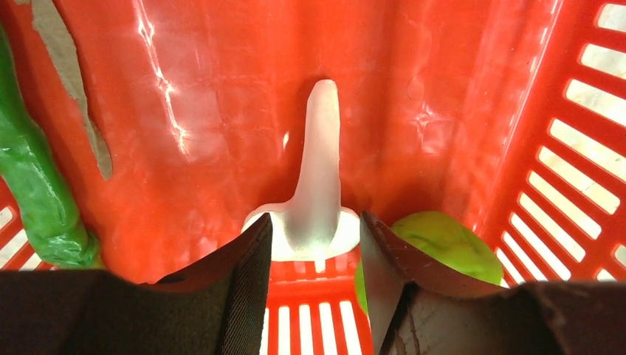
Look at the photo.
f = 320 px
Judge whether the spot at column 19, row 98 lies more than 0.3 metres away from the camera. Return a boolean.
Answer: False
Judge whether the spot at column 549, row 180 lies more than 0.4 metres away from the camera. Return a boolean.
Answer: False
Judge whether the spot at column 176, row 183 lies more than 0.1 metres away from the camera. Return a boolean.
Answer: True
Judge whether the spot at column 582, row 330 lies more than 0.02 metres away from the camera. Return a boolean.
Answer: True
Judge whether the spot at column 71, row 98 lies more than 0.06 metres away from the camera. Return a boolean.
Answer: True
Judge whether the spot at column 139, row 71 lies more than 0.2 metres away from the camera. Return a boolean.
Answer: False
